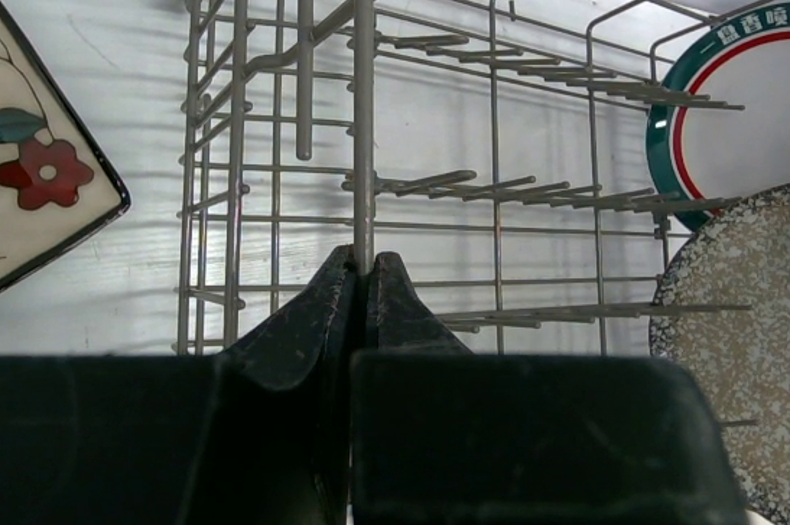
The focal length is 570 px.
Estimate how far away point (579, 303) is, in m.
0.492
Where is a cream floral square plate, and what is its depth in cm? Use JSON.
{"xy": [29, 185], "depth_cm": 29.1}
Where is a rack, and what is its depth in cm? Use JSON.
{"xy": [591, 77], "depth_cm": 50.6}
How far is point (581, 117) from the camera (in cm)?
52.4
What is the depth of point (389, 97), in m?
0.420
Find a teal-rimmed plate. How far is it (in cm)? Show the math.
Position in the image: (783, 59)
Opposite edges: (748, 12), (763, 189)
Size in pixels = √((763 - 748)² + (189 - 12)²) = 178 px
True size ≈ 14.4 cm
Distance = focal length · true size / size in pixels = 570 · 14.4 / 178 = 46.1 cm
